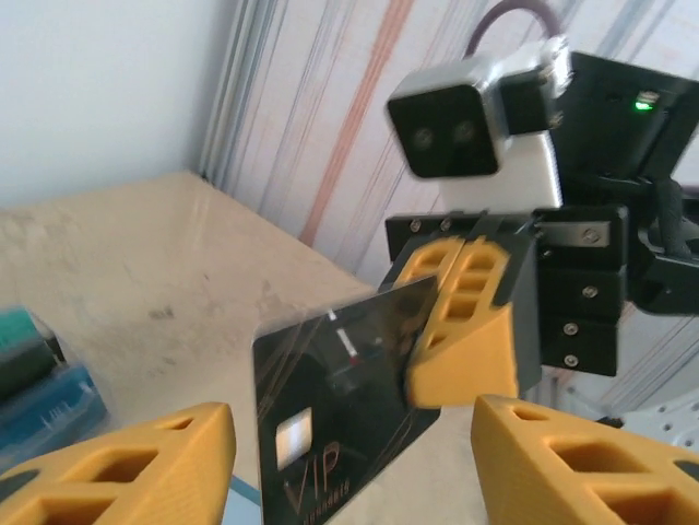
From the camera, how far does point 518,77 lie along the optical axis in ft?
0.513

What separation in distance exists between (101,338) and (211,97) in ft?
1.849

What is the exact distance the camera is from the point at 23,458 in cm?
31.3

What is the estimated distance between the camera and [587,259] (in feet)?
0.569

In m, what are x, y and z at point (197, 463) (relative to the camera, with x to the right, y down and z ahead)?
(-0.026, 0.036, 0.075)

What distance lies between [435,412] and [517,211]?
0.100 metres

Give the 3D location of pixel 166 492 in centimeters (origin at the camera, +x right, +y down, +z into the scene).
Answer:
(-2.7, 3.5, 6.3)

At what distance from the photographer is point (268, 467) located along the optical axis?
3.58 inches

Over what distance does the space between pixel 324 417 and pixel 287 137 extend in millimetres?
765

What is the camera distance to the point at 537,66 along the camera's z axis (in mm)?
157

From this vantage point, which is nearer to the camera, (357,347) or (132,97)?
(357,347)

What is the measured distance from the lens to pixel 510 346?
13.6 centimetres

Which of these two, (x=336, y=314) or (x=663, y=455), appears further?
(x=336, y=314)

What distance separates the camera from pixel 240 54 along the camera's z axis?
2.580 ft

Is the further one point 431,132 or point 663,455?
point 431,132

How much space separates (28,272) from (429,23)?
0.646 metres

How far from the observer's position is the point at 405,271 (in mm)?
171
